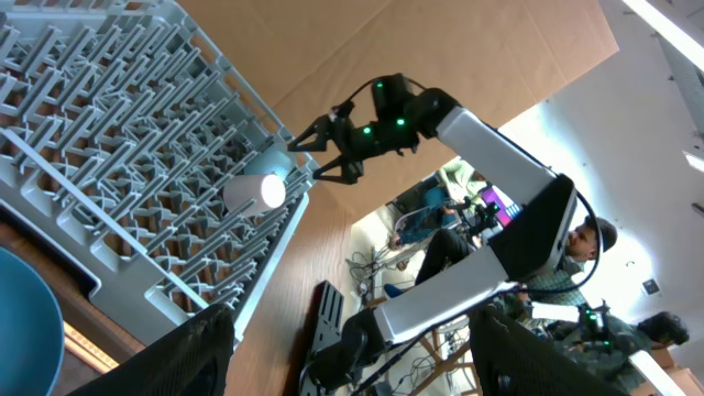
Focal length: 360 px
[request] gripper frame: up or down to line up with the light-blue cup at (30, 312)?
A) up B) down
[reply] B
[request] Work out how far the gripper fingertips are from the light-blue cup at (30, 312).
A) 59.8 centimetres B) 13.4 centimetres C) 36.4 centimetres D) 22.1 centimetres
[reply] C
